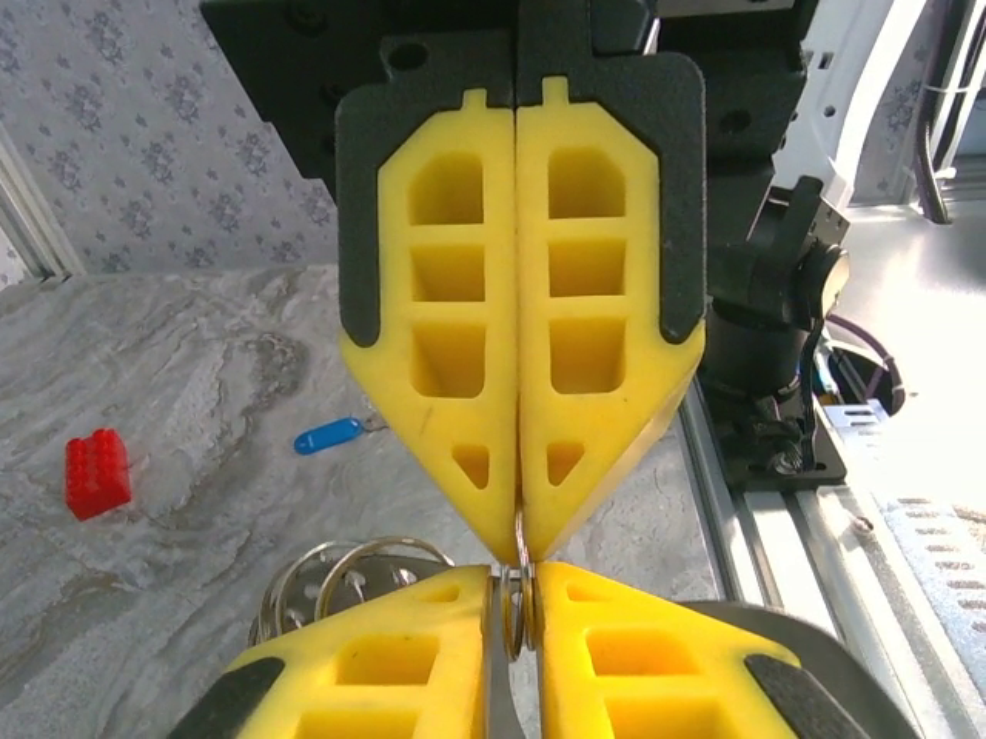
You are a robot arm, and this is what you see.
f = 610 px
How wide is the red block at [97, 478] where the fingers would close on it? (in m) Looks like 0.038 meters.
